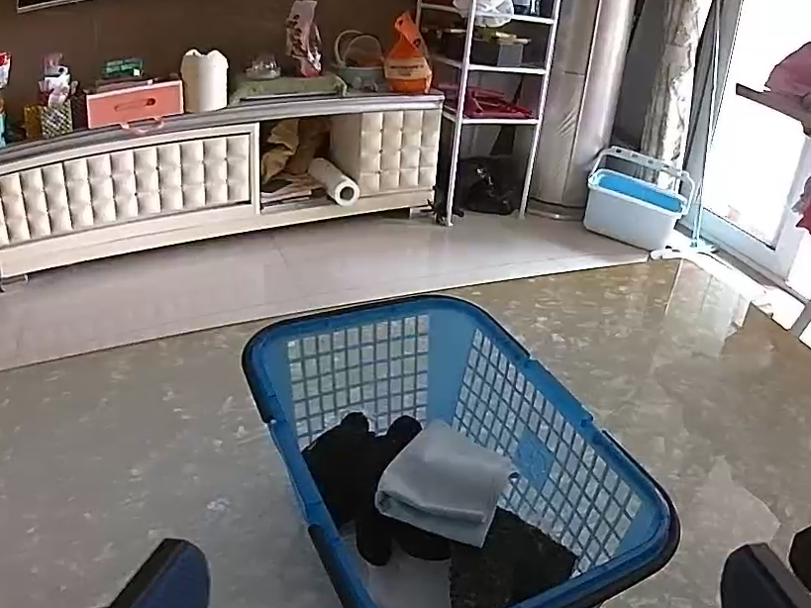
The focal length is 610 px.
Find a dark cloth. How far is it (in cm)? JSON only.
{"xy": [511, 568], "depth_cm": 31.7}
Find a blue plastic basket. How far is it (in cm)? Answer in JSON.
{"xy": [556, 425], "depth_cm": 38.1}
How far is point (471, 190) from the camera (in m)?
2.013
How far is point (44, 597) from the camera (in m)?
0.330
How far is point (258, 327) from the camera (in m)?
0.621
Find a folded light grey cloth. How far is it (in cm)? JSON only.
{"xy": [442, 484], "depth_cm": 33.2}
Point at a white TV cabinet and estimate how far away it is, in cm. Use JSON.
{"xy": [135, 187], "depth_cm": 142.5}
